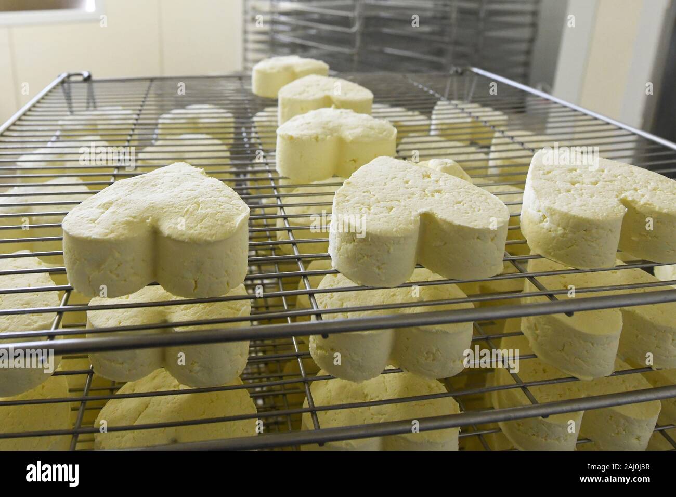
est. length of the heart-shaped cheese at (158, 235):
9.8 centimeters
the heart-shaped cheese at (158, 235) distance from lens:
46.2 centimeters
